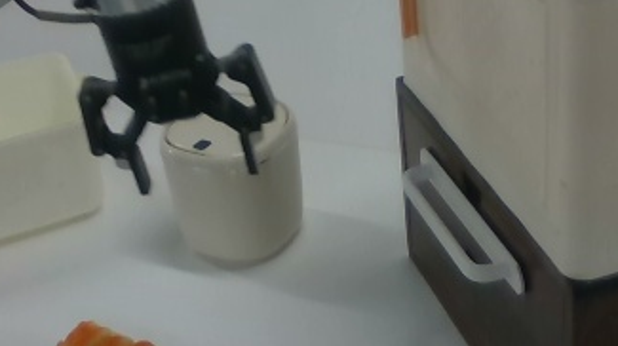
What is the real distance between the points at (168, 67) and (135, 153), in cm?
10.5
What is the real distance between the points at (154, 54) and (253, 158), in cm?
13.0
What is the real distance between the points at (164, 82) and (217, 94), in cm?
5.0
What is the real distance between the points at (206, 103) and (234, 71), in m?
0.033
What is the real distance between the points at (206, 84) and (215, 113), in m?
0.023
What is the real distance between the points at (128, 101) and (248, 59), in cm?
10.0
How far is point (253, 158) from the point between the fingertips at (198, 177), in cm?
5.1
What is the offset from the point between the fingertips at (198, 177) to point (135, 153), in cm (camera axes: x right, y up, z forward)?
-5.0, 2.0, -1.3
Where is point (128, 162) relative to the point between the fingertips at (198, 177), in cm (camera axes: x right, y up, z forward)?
-5.6, 1.2, -1.4
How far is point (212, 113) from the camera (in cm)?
88.7
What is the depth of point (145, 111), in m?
0.887
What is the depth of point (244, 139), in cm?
90.6
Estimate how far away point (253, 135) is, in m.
0.908
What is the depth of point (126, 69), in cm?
85.2
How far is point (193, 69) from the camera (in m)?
0.874
